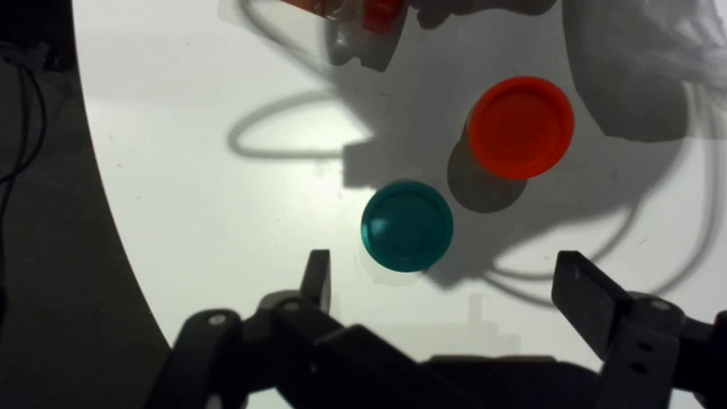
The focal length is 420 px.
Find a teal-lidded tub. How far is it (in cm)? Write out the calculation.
Location: (406, 226)
Edges: (360, 226), (453, 226)
Size in the image = 453 - 360 = 93 px
Physical size ≈ 5.0 cm
Distance from the camera = focal length × physical size / size in the image = 420 × 5.0 / 93 = 22.6 cm
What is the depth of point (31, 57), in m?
1.07
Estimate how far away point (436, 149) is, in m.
0.27
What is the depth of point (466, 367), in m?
0.10
